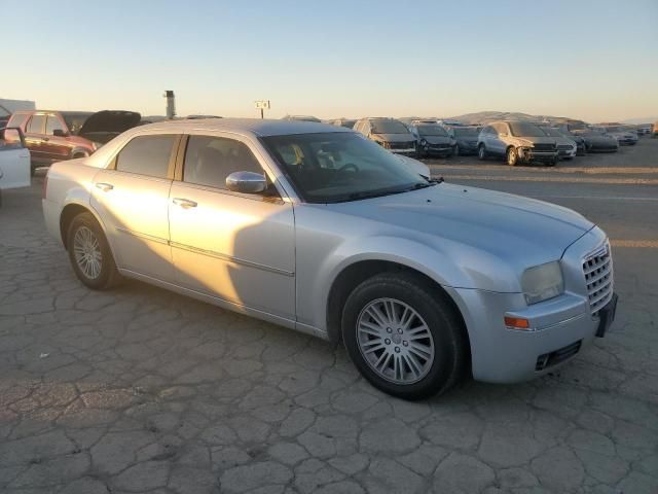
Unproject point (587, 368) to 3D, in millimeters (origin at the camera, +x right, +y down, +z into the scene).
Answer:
(1694, 798, 3709)

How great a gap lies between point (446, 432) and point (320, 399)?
760mm

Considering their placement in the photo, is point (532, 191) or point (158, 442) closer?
point (158, 442)

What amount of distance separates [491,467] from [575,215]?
196cm

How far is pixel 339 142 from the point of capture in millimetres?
4539

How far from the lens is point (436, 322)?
3.05 m

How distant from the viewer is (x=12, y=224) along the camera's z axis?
8336 millimetres

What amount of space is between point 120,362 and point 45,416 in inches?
28.3

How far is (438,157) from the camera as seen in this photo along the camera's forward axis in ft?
75.9

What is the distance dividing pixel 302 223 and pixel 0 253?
187 inches

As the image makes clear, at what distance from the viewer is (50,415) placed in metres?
3.13

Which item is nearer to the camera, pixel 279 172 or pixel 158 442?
pixel 158 442

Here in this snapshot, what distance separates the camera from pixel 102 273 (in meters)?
5.03

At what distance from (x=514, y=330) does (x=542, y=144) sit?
18.1 metres

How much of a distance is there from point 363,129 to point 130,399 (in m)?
19.2

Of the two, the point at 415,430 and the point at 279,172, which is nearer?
the point at 415,430

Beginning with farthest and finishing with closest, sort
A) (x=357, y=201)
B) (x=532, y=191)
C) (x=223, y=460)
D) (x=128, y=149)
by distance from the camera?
1. (x=532, y=191)
2. (x=128, y=149)
3. (x=357, y=201)
4. (x=223, y=460)

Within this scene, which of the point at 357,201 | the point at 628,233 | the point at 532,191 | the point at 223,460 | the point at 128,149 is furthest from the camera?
the point at 532,191

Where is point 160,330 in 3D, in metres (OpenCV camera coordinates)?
(-1.30, 0.65, 4.36)

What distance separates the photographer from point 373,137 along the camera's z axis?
2042cm

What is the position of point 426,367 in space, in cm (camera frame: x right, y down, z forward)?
(55, 68, 319)

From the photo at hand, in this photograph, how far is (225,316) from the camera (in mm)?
4648

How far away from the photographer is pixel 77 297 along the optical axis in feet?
16.6
